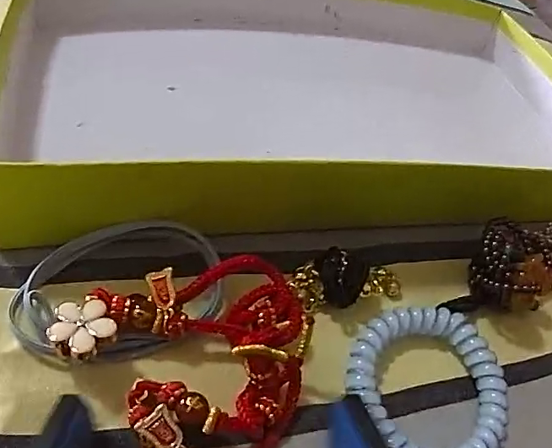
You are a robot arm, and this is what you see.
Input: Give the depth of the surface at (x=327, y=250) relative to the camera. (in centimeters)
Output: 15.5
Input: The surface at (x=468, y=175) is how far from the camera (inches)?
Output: 6.5
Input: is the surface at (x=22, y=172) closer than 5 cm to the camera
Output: No.
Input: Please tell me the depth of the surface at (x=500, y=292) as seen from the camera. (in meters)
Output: 0.159
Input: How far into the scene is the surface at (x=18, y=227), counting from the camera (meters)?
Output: 0.135
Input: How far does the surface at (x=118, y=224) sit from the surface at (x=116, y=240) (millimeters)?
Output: 9
